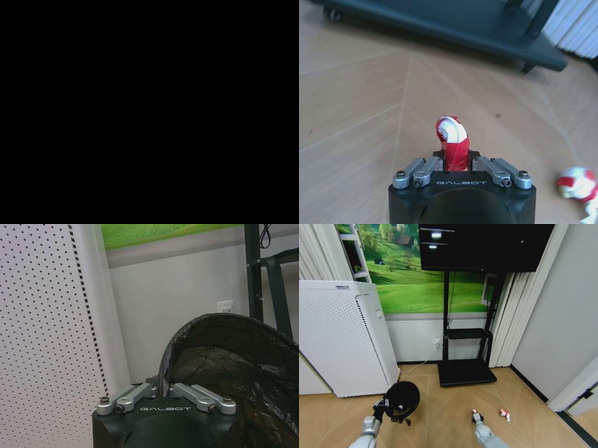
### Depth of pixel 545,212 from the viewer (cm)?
30.1 cm

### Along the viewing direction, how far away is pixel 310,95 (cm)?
29.6 cm

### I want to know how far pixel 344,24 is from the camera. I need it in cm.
43.8 cm

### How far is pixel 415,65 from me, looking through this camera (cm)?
43.0 cm

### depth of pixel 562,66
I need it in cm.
53.4 cm

